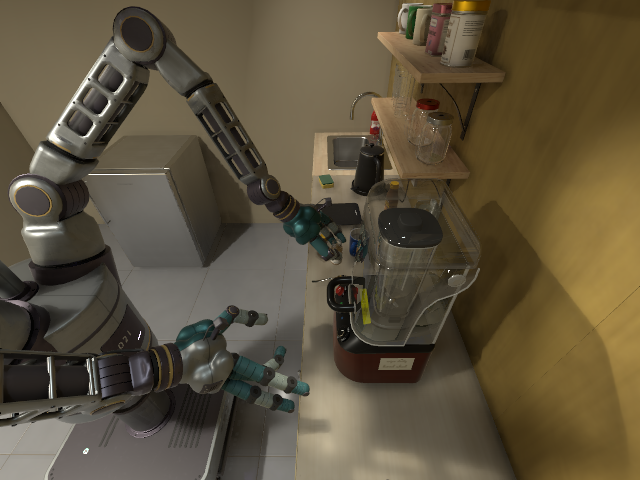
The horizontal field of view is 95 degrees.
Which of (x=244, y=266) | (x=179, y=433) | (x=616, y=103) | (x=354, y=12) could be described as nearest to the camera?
(x=616, y=103)

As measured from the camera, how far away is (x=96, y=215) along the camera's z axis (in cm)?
272.2

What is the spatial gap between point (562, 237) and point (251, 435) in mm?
1563

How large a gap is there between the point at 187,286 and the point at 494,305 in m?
2.04

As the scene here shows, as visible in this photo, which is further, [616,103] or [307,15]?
[307,15]

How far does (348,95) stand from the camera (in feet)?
6.64

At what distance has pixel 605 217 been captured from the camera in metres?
0.45

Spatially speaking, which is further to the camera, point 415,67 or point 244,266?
point 244,266

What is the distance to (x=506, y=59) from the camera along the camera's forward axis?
2.285 feet

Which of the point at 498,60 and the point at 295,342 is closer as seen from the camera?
the point at 498,60

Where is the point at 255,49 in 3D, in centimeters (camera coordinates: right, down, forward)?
(-40.4, -119.3, 185.1)

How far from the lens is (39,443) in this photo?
4.783 ft

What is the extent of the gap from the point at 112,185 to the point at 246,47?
119.1 cm

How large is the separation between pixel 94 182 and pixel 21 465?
1.47 m

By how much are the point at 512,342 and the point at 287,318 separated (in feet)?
4.88

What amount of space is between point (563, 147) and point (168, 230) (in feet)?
6.99

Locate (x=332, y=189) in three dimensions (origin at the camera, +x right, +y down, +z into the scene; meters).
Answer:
(0.067, -0.272, 1.593)

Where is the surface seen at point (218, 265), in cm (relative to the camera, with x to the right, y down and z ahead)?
(-81.0, 20.3, 235.7)

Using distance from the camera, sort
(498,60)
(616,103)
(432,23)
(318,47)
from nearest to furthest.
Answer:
(616,103) → (498,60) → (432,23) → (318,47)

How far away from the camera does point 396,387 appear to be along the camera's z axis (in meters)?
0.82

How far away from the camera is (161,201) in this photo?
1.89 meters

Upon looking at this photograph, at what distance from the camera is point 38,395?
376 mm

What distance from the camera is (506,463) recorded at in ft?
2.25
